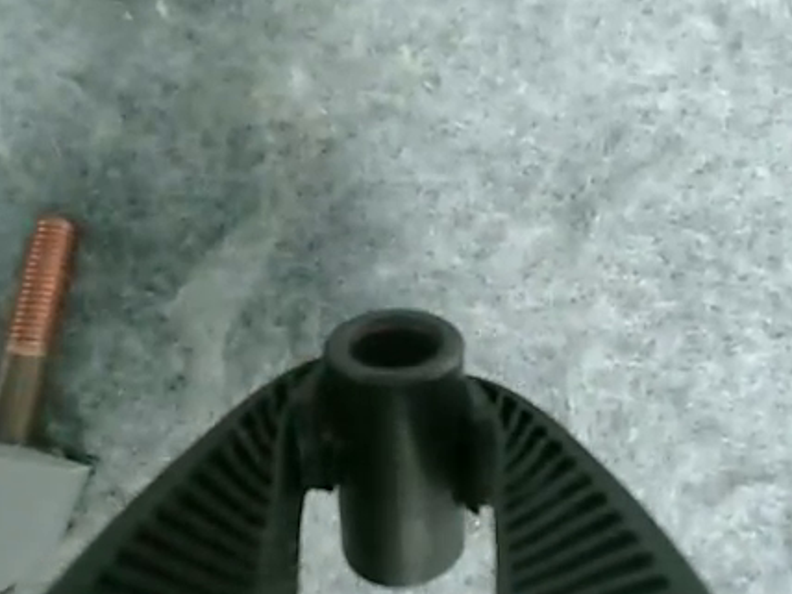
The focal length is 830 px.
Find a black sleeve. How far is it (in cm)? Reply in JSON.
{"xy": [395, 439], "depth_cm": 11.1}
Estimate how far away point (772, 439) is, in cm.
18.3
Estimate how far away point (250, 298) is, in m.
0.18
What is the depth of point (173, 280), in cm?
17.7
